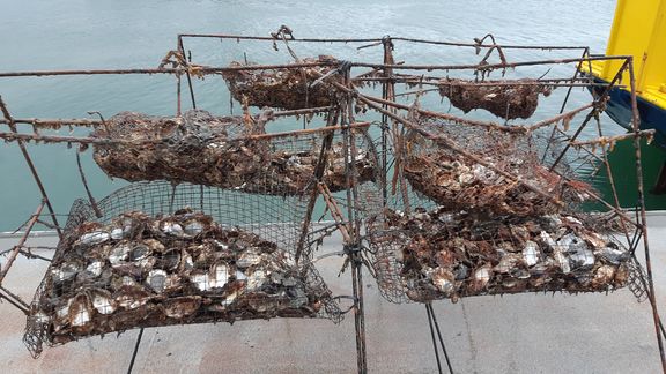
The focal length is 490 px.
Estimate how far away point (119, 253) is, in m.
2.930
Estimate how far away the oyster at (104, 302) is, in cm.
262.0
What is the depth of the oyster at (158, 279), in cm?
277.0
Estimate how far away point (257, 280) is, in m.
2.814
